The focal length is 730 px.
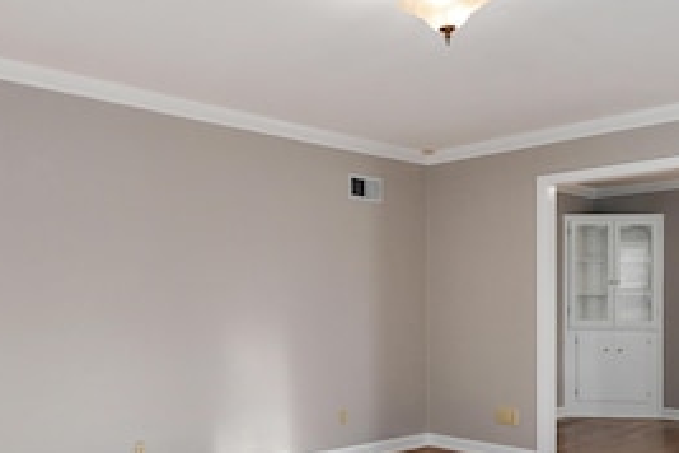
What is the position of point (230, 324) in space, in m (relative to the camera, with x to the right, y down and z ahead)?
(-0.81, 0.71, 5.18)

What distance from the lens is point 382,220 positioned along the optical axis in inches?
260

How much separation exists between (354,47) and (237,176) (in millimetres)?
1552

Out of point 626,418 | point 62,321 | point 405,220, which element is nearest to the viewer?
point 62,321

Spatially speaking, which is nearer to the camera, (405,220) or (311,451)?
(311,451)

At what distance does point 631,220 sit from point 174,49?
21.6 ft

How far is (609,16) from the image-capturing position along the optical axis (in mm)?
3973

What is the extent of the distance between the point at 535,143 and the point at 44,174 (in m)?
3.98

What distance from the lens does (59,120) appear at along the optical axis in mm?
4280

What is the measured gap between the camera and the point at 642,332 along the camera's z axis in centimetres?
895

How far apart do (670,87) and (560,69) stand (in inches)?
37.6

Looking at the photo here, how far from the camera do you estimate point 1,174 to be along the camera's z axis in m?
3.95

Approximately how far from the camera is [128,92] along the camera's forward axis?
4637mm

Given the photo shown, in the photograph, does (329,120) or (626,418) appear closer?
(329,120)

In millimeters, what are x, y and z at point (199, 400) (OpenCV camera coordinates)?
(-981, 1217, 4898)

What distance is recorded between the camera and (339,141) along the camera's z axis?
6.21 meters

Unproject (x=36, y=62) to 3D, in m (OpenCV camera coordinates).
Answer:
(-1.74, -0.95, 4.04)

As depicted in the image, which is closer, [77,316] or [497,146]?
[77,316]

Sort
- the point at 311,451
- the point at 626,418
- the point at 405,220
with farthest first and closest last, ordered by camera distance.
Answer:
the point at 626,418 > the point at 405,220 > the point at 311,451

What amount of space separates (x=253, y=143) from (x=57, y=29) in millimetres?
2100

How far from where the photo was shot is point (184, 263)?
491cm

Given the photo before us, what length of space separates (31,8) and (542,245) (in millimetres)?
4382

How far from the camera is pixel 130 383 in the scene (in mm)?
4483
